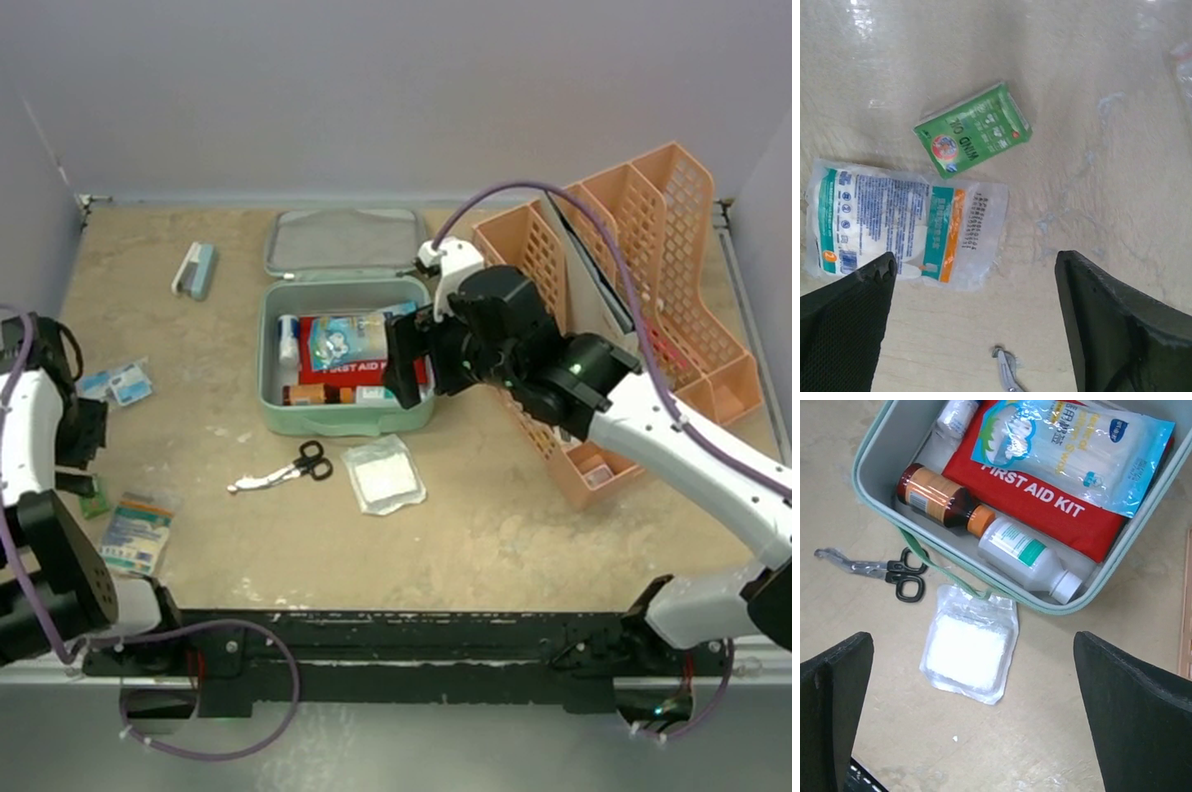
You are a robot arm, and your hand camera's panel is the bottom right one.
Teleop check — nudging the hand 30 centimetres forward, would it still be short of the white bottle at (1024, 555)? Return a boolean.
false
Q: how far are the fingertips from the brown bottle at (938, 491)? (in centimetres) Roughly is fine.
23
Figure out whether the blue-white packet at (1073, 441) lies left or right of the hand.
right
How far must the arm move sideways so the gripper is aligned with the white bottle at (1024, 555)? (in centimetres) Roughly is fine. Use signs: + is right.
4
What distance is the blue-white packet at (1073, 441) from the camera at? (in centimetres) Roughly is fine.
33
